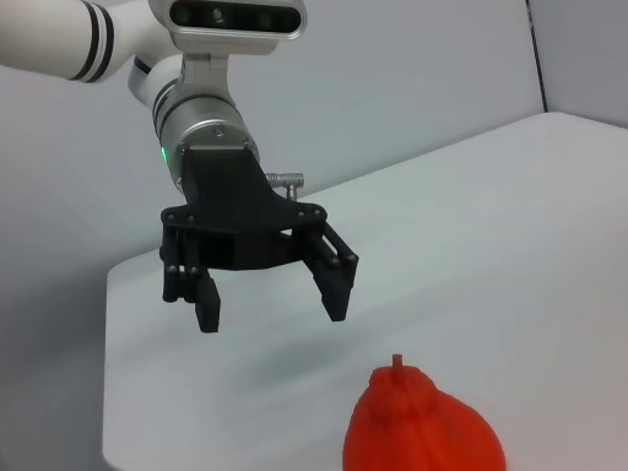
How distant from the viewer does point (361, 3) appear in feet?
2.84

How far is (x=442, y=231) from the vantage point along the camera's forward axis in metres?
0.71

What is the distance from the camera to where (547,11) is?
35.00 inches

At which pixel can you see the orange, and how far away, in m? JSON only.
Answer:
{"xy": [421, 449], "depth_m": 0.381}

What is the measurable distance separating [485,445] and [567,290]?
19.9 cm

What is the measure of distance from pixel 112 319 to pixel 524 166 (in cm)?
46.1

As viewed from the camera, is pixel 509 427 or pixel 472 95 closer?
pixel 509 427

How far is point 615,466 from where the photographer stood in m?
0.38

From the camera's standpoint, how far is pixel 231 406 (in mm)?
532

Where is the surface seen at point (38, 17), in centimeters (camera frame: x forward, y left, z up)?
(47.8, 17.7, 14.0)

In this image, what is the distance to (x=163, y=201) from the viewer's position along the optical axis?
88.0 centimetres

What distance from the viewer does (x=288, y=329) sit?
614 mm

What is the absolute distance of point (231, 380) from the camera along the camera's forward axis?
56.4cm

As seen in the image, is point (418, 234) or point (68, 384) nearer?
point (418, 234)

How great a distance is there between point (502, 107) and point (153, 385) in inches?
23.15

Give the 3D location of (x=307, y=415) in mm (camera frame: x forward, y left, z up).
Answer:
(497, 5, -119)

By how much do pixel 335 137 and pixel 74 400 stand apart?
459 mm

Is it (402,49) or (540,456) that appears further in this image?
(402,49)
